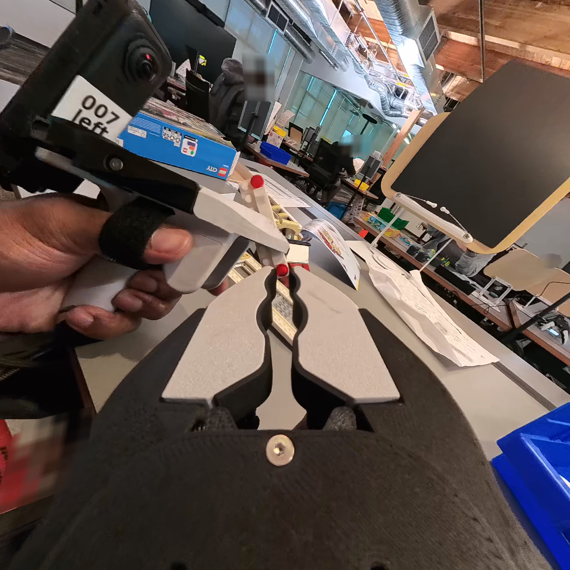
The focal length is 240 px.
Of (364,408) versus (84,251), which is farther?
(84,251)

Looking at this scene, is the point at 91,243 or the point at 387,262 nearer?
the point at 91,243

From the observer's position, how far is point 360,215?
1995 millimetres

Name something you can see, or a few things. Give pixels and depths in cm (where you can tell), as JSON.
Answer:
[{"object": "white plate", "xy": [262, 200], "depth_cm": 14.7}, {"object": "booklet", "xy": [336, 246], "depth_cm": 46.7}, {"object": "blue box", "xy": [179, 145], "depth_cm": 48.5}, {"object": "red round stud", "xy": [282, 270]}]

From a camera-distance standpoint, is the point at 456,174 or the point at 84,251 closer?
the point at 84,251

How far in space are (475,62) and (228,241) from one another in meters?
6.50

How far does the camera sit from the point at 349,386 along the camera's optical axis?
6.6 cm

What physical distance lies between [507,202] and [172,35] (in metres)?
6.18

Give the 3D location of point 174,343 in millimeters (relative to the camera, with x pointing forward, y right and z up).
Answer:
(80, -37, -19)

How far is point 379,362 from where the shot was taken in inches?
2.89

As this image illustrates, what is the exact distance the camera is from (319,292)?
10.5cm

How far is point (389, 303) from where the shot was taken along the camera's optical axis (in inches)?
18.00

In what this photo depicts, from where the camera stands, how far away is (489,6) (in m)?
3.23

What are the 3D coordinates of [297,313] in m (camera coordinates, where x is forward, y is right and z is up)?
(0.100, 0.005, -0.012)

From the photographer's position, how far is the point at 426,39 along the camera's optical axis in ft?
10.99

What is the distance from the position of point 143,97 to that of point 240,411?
0.684ft

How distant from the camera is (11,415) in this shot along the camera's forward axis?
0.13 meters

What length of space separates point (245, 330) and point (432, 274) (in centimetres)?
179.3
